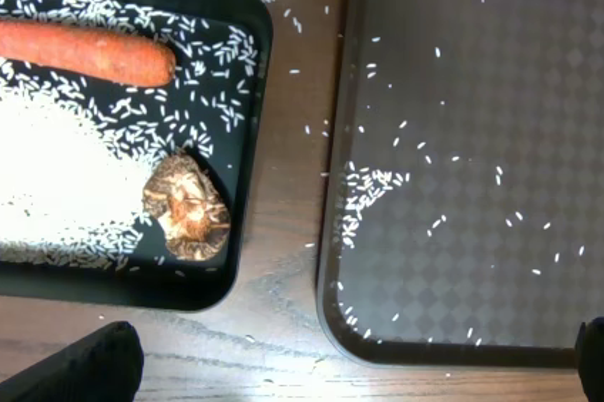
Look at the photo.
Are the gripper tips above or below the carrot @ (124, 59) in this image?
In the image, the gripper tips are below the carrot @ (124, 59).
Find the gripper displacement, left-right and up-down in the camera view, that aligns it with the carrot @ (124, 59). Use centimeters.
Approximately 13.3 cm left and 1.9 cm up.
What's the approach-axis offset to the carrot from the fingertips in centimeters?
19.2 cm.
